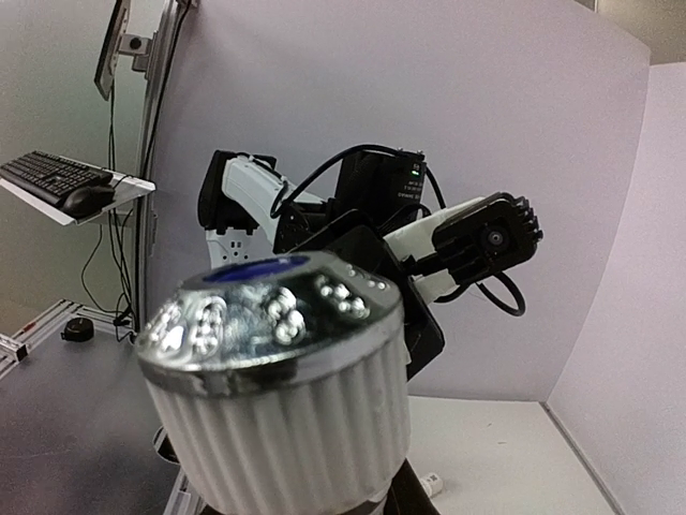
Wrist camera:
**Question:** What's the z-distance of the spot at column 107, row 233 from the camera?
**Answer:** about 80.8 cm

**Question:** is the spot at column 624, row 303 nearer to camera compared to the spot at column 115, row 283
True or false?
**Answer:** true

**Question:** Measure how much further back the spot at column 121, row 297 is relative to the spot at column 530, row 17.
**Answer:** about 14.7 cm

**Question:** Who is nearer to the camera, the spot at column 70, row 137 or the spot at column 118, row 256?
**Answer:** the spot at column 118, row 256

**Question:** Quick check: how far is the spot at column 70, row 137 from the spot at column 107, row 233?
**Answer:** about 38.5 cm

